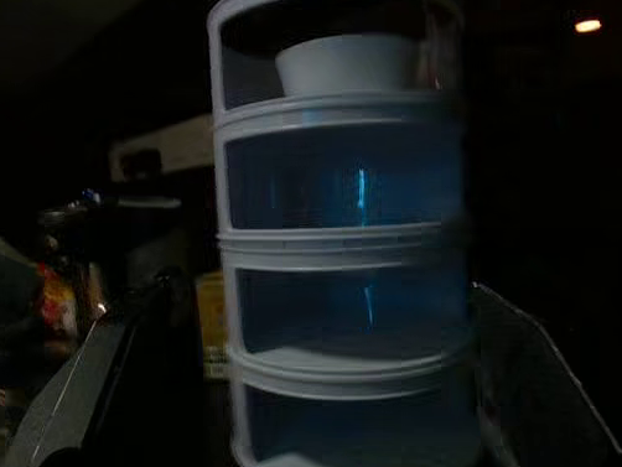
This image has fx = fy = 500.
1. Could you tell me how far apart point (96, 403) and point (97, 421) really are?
0.3 centimetres
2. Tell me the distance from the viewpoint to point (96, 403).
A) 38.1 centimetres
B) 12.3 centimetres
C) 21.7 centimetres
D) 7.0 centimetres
D
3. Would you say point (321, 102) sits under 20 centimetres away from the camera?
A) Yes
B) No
B
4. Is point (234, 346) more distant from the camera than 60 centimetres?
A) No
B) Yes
A
